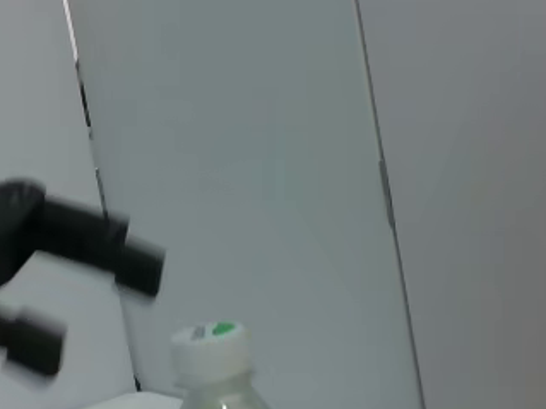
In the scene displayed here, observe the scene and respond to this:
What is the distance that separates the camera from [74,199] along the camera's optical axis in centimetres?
100.1

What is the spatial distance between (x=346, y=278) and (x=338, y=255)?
17mm

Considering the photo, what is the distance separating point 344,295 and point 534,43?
0.842 ft

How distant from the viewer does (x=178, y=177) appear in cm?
90.6

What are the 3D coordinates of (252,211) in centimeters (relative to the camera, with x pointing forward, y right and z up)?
(83.4, -1.7, -0.6)

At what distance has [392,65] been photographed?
0.679 meters

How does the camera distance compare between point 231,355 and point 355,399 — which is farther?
point 355,399

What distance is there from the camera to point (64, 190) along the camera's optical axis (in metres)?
0.995

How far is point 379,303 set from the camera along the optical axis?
2.429ft

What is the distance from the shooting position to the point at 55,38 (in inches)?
38.92

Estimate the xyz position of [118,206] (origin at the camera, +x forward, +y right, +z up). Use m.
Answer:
(0.999, -0.149, -0.002)

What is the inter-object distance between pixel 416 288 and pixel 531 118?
0.158 m

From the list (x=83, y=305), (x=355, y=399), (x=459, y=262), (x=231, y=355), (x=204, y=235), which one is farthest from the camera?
(x=83, y=305)

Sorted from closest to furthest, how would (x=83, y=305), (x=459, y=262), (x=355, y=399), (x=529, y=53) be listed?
1. (x=529, y=53)
2. (x=459, y=262)
3. (x=355, y=399)
4. (x=83, y=305)

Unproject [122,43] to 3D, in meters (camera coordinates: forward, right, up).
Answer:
(0.932, -0.136, 0.146)

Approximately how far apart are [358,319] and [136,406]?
313 mm

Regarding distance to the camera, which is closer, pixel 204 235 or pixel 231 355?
pixel 231 355

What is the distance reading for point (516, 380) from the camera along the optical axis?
65.7 centimetres

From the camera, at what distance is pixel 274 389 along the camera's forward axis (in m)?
0.864

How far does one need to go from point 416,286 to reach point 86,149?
425mm

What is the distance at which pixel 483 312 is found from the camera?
66.5 centimetres

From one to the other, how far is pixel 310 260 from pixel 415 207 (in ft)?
0.410

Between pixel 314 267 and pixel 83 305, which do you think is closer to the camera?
pixel 314 267
